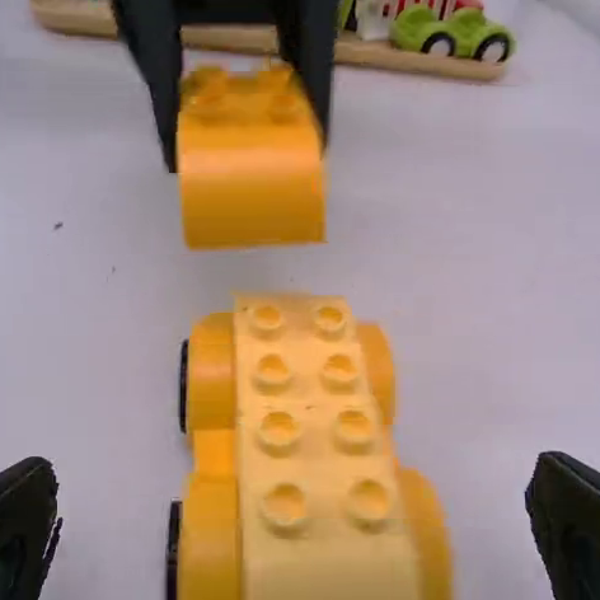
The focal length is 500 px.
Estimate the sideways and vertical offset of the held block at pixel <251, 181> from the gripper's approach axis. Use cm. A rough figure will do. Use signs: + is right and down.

-1, -5

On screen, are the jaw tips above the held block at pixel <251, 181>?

no

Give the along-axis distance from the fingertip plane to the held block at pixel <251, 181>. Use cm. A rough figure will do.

4

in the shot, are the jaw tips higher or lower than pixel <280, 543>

higher

